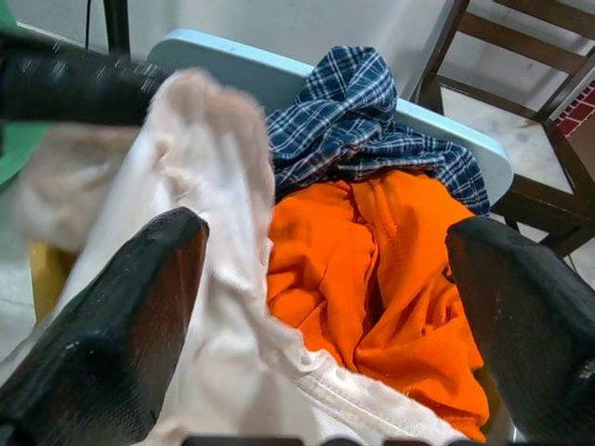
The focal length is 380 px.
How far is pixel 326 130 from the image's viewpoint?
255 millimetres

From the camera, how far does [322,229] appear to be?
0.682 ft

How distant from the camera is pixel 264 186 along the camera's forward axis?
0.196 meters

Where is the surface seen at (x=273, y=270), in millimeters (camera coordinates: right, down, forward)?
(-13, 26, 190)

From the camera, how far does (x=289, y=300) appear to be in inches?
7.17

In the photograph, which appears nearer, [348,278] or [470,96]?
[348,278]

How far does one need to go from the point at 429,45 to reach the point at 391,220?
910mm

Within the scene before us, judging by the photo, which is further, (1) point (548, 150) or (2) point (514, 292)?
(1) point (548, 150)

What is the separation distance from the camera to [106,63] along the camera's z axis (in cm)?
14.3

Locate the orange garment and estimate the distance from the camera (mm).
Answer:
(373, 279), 226 mm

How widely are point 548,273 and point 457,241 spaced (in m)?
0.029

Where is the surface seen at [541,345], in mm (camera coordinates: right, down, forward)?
(43, 22, 65)

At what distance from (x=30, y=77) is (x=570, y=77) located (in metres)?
1.094

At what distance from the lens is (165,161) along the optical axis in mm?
156

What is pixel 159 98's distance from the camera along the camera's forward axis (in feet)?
0.467

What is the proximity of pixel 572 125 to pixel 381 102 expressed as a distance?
101.7cm

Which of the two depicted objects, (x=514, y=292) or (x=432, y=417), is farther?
(x=432, y=417)

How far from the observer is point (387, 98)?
287 mm
